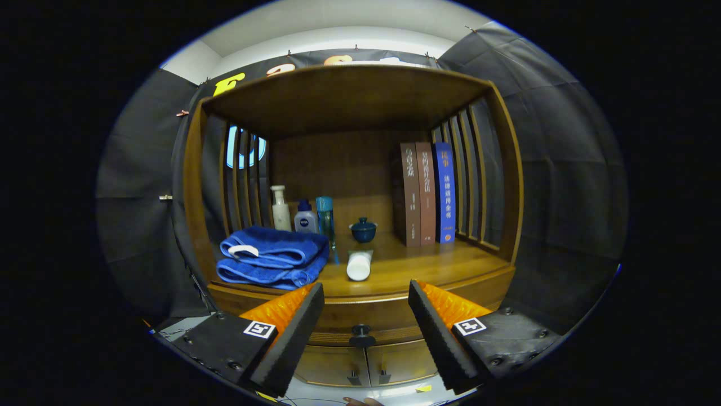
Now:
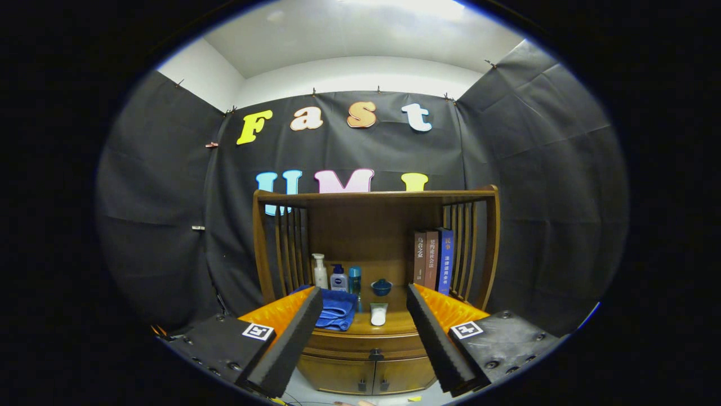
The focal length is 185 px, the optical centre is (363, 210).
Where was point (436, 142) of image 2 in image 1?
hidden
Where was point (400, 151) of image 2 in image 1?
hidden
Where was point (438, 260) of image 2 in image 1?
[435, 182]
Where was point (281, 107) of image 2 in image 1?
[254, 69]
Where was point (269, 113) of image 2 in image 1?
[241, 75]
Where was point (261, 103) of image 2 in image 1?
[234, 69]
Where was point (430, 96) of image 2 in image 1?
[410, 53]
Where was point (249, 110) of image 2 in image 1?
[222, 77]
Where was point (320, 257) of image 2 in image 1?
[279, 188]
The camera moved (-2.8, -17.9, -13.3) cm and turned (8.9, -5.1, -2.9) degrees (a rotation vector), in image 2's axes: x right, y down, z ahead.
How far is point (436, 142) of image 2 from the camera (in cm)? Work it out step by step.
In image 1: hidden, so can't triangulate
Depth ≈ 109.3 cm
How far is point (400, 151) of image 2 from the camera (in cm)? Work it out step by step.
In image 1: hidden, so can't triangulate
Depth ≈ 107.8 cm
